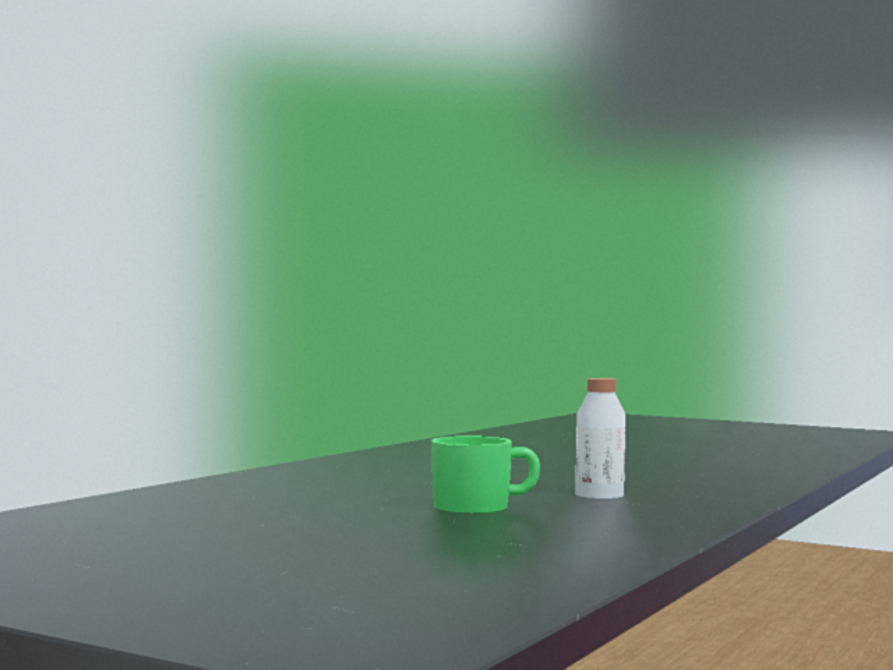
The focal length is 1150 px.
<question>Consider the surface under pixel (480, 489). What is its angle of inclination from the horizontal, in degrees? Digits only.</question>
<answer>86</answer>
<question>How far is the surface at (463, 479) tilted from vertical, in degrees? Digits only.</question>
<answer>3</answer>
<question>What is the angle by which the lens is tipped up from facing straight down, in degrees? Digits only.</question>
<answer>89</answer>
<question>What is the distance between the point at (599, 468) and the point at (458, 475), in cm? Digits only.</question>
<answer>16.5</answer>
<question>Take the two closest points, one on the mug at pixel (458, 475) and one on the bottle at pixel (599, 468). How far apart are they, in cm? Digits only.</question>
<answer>7.4</answer>
